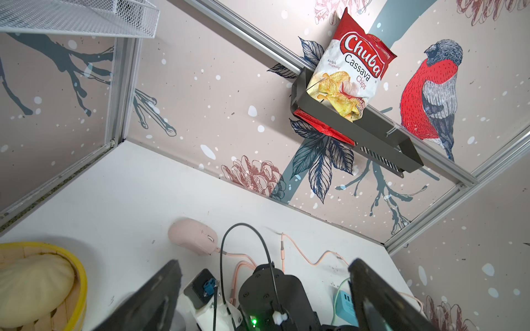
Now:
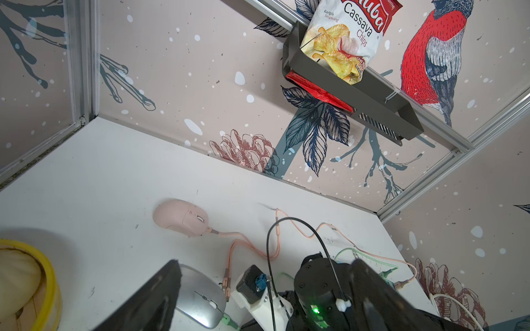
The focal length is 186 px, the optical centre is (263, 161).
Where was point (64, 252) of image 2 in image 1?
[90, 261]
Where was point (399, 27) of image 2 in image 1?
[396, 72]
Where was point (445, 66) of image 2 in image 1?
[441, 106]
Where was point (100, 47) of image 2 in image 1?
[136, 83]
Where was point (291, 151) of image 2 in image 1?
[297, 177]
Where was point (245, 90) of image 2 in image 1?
[257, 121]
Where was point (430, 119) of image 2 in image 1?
[431, 153]
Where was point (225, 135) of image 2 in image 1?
[236, 160]
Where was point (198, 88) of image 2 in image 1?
[215, 118]
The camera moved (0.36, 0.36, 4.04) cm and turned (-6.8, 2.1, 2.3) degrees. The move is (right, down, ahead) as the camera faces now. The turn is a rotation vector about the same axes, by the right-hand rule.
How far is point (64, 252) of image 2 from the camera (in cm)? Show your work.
In image 1: (90, 261)
Lens distortion: small, but non-square pixels can throw off triangulation
Depth by eye ~ 28.3 cm
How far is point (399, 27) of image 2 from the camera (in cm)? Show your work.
In image 1: (396, 72)
Lens distortion: small, but non-square pixels can throw off triangulation
Depth by eye ~ 49.1 cm
